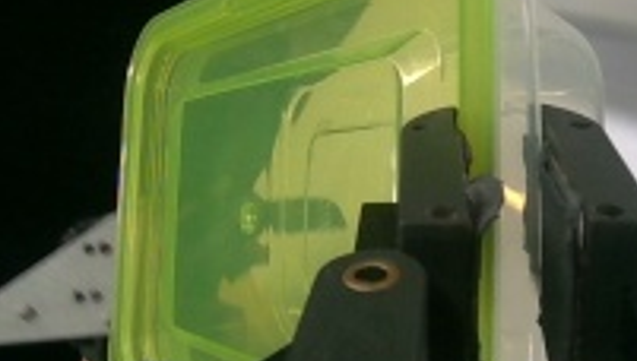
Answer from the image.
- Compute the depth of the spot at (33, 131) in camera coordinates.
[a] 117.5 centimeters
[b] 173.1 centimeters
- a
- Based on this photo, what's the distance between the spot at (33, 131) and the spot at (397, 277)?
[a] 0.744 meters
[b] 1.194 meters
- b
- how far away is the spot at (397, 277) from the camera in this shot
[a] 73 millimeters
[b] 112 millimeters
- a
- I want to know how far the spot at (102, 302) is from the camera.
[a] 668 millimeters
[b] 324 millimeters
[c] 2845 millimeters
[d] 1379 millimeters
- b
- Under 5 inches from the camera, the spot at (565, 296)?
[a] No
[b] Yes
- b
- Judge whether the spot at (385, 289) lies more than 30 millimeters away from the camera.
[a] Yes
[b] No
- a
